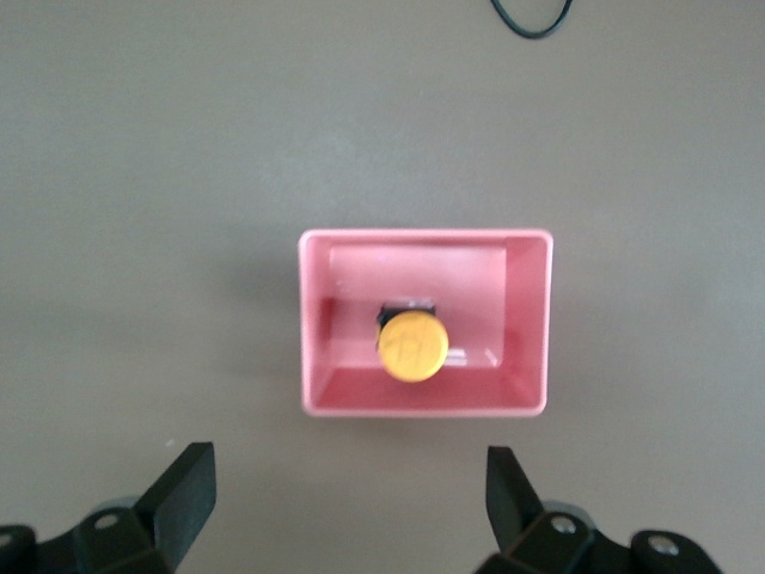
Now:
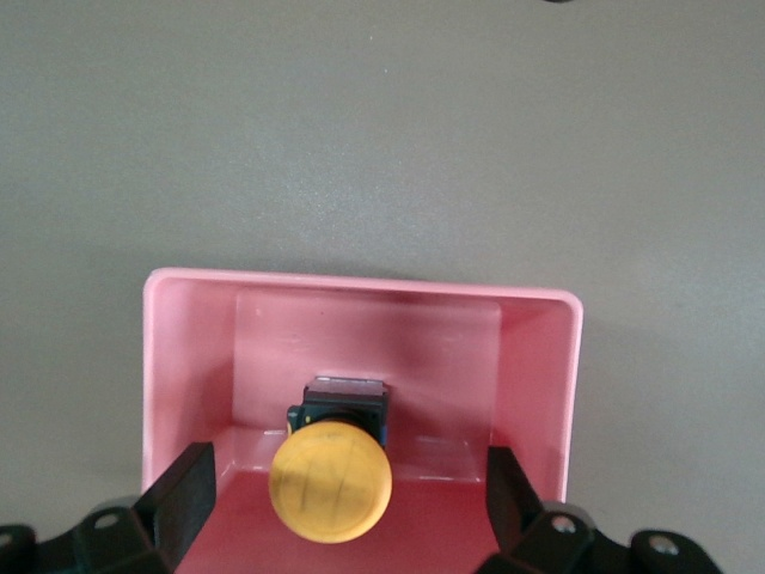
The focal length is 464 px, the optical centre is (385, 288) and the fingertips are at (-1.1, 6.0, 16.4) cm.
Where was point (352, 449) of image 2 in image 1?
[425, 325]
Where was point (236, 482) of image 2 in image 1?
[338, 372]
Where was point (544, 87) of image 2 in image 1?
[528, 98]
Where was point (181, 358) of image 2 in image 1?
[314, 286]
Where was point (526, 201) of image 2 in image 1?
[518, 175]
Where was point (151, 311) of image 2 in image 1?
[303, 257]
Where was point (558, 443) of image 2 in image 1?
[541, 324]
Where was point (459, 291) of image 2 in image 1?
[477, 234]
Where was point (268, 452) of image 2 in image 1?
[357, 352]
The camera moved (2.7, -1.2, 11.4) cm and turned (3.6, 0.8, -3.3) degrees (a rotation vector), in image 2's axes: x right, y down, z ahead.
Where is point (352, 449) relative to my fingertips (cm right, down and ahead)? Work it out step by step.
In image 1: (425, 325)
Lens distortion: small
Corrected for the turn = (425, 325) rotated by (-3.6, -0.8, 3.3) degrees = (416, 357)
Disparity in y = 357 - 449 = -92 px
Pixels from centre = 357 - 288 = 69 px
Depth = (focal length * move down - pixels from centre * move ahead) / disparity = (464 * (-1.2) - 69 * 11.4) / (-92) = (-556.8 - 786.6) / (-92) = -1343.4 / (-92) = 14.6 cm
Right of the camera = (x - centre x) * depth / focal length = (352 - 385) * 14.6 / 464 = -1.0 cm
Down from the camera = (y - centre y) * depth / focal length = (449 - 288) * 14.6 / 464 = 5.1 cm
From the fingertips = (right, down, depth) - fingertips = (-1.0, 5.1, 14.6) - (-1.1, 6.0, 16.4) = (0.1, -0.9, -1.8) cm
Between the fingers? maybe
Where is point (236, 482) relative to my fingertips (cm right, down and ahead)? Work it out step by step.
In image 1: (338, 372)
Lens distortion: small
Corrected for the turn = (338, 372) rotated by (-3.6, -0.8, 3.3) degrees = (325, 400)
Disparity in x = 325 - 236 = 89 px
Pixels from centre = 325 - 385 = -60 px
Depth = (focal length * move right - pixels from centre * move ahead) / disparity = (464 * 2.7 - (-60) * 11.4) / 89 = (1252.8 - (-684)) / 89 = 1936.8 / 89 = 21.8 cm
Right of the camera = (x - centre x) * depth / focal length = (236 - 385) * 21.8 / 464 = -7.0 cm
Down from the camera = (y - centre y) * depth / focal length = (482 - 288) * 21.8 / 464 = 9.1 cm
From the fingertips = (right, down, depth) - fingertips = (-7.0, 9.1, 21.8) - (-1.1, 6.0, 16.4) = (-5.9, 3.1, 5.4) cm
Between the fingers? no
